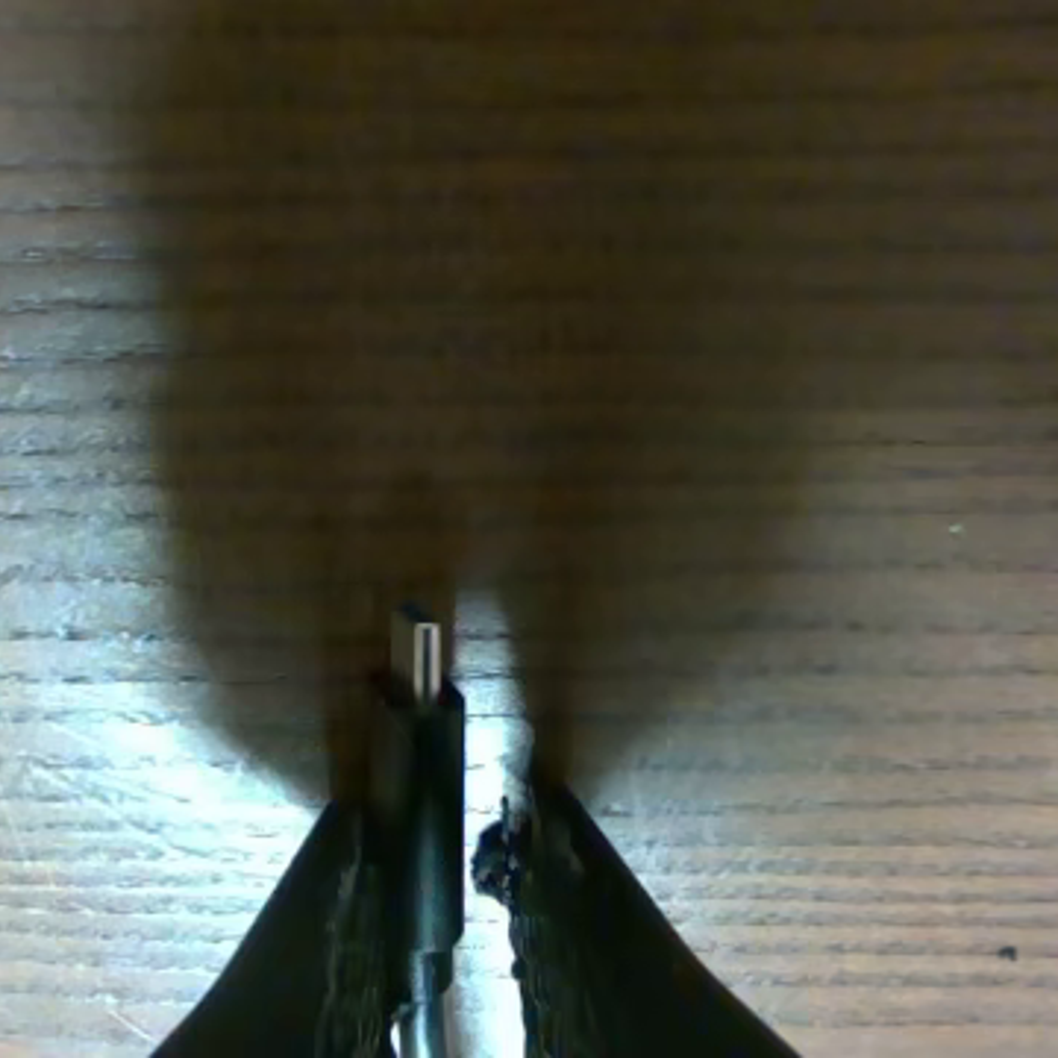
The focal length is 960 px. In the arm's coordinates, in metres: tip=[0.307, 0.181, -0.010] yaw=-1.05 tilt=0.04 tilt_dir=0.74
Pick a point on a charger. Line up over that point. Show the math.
Charger: at (418, 706)
Where the gripper would land: (421, 874)
Gap right in the image ≈ 0.000 m
Gap up in the image ≈ 0.020 m
Image right, in the arm's axes = (cos(yaw), sin(yaw)) = (cos(-1.05), sin(-1.05)) = (0.498, -0.867)
Image up, in the arm's axes = (-sin(yaw), cos(yaw)) = (0.867, 0.498)
Move = gap right × image right + gap up × image up = 0.000 × (0.498, -0.867) + 0.020 × (0.867, 0.498) = (0.017, 0.010) m
Target = tip + move = (0.307, 0.181) + (0.017, 0.010) = (0.324, 0.191) m
Distance to move = √(0.017² + 0.010²) = 0.01972 m
Lined up before the move (within 0.02 m)? 0.01972 < 0.02, so yes
